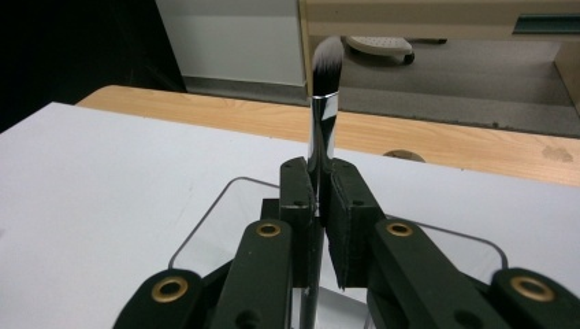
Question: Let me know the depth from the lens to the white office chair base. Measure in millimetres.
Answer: Approx. 1632 mm

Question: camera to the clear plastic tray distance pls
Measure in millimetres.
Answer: Approx. 257 mm

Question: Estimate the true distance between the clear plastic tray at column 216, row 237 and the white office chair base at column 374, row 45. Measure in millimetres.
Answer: Approx. 1636 mm

